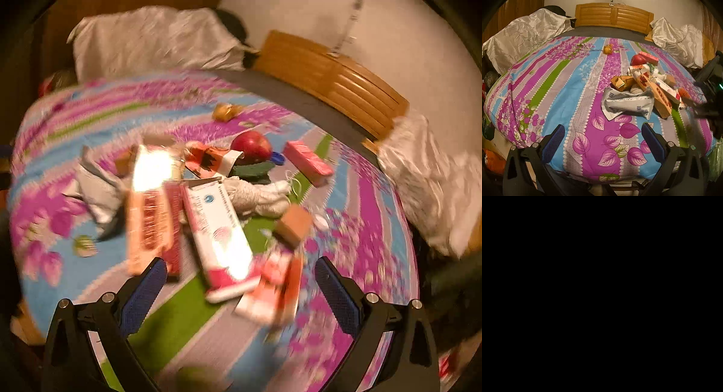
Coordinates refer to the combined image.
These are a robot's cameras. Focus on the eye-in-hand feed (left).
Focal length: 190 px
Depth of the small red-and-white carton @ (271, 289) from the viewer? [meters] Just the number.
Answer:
0.186
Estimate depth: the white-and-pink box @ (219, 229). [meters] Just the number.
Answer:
0.182
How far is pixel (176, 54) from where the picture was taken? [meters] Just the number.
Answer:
1.012
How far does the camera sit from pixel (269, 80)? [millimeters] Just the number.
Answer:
1127
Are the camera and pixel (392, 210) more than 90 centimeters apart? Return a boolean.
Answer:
False
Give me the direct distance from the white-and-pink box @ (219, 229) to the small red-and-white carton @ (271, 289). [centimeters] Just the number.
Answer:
8.7
